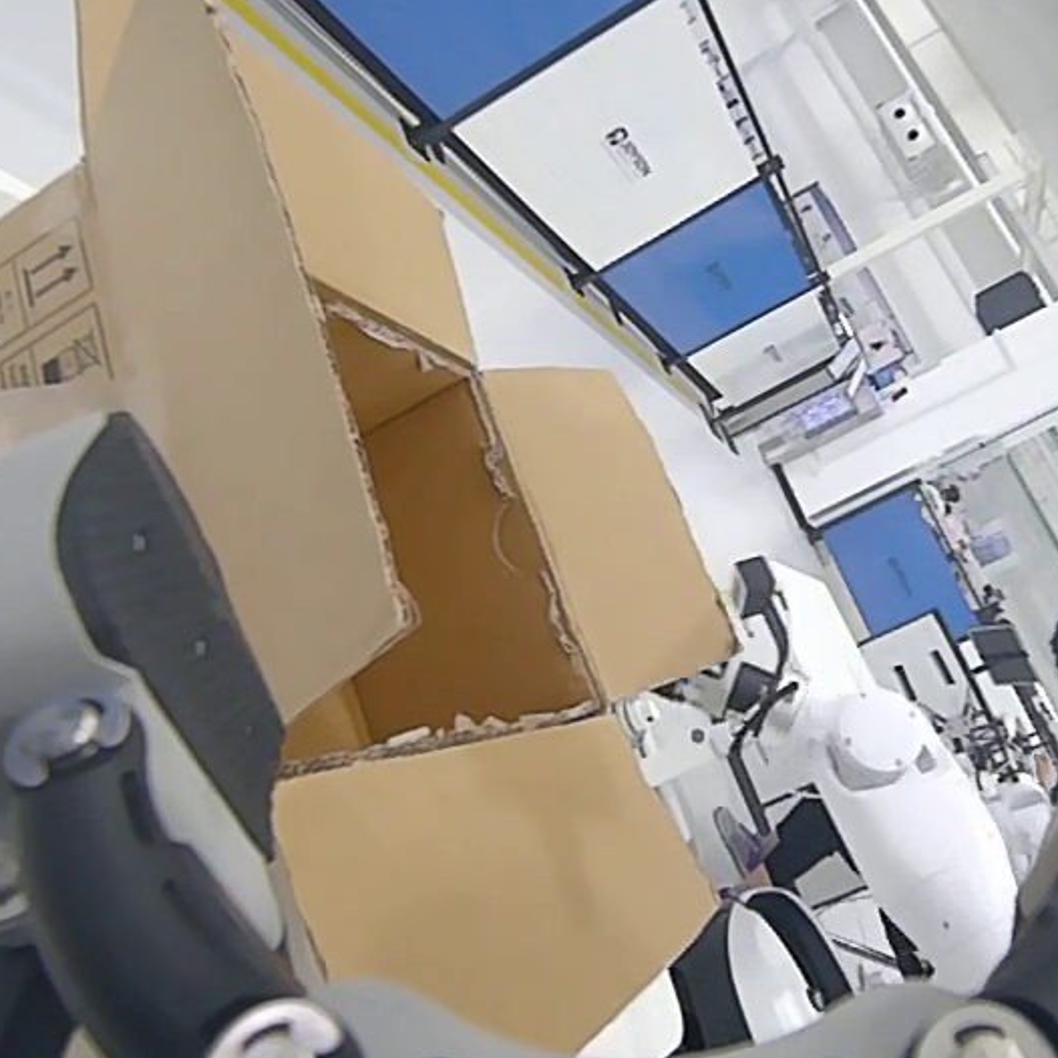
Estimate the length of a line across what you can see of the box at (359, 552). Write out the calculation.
Physical size ≈ 44.3 cm
Edges: (34, 195), (699, 925)
Size in the image = √((699 − 34)² + (925 − 195)²) = 987 px
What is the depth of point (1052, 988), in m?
0.067
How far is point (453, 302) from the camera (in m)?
0.609
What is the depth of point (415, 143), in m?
3.341
